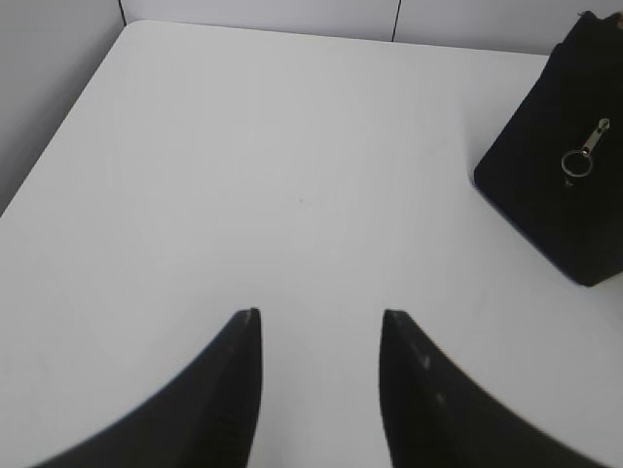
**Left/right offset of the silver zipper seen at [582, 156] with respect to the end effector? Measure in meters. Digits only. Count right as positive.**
+0.221

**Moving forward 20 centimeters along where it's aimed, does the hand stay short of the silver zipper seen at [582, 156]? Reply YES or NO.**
YES

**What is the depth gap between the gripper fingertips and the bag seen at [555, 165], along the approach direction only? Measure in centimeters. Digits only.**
30.8

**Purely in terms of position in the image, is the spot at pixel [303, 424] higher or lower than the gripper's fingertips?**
lower

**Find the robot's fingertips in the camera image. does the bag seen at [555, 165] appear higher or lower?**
higher

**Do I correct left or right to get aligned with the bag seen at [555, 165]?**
right

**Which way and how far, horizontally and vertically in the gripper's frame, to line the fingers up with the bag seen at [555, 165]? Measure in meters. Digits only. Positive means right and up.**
+0.207, -0.035

